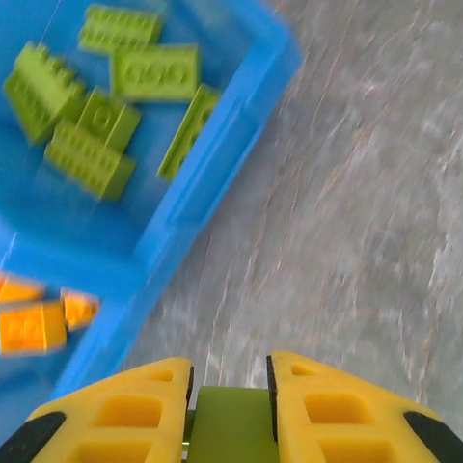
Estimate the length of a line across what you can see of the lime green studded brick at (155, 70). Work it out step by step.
Actual span ≈ 3.7 cm
Edge pixels: (155, 46), (155, 100)
Span in the image = 100 - 46 = 54 px
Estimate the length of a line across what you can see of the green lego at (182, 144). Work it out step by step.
Actual span ≈ 6.5 cm
Edge pixels: (164, 179), (211, 88)
Span in the image = sqrt((211 - 164)^2 + (179 - 88)^2) = 102 px
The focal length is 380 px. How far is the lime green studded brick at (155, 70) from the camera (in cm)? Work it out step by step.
Distance = focal length * actual span / span in the image = 380 * 3.7 / 54 = 26.0 cm
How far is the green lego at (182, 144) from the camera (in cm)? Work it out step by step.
Distance = focal length * actual span / span in the image = 380 * 6.5 / 102 = 24.2 cm
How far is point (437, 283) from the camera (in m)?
0.199
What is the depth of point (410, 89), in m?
0.209
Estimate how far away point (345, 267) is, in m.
0.218
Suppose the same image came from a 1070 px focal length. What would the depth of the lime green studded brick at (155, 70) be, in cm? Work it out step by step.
Distance = focal length * actual span / span in the image = 1070 * 3.7 / 54 = 73.3 cm
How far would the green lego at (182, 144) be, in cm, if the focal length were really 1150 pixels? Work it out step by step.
Distance = focal length * actual span / span in the image = 1150 * 6.5 / 102 = 73.3 cm
